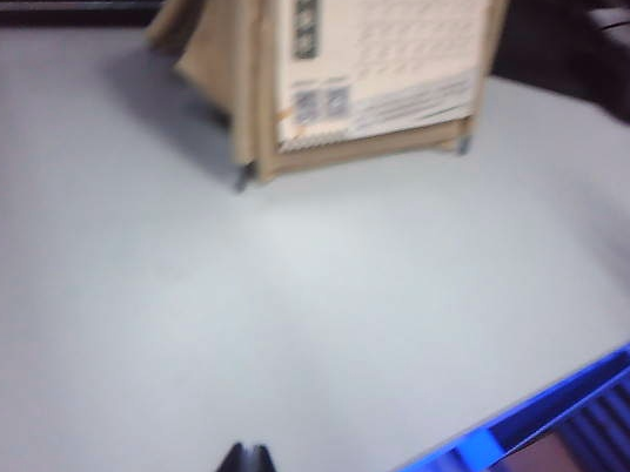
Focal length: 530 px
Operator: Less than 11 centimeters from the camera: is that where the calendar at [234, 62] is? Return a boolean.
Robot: false
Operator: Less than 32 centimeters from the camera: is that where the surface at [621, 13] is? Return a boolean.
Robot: false
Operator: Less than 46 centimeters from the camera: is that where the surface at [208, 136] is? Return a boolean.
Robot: true
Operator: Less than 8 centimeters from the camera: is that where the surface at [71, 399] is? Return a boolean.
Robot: false
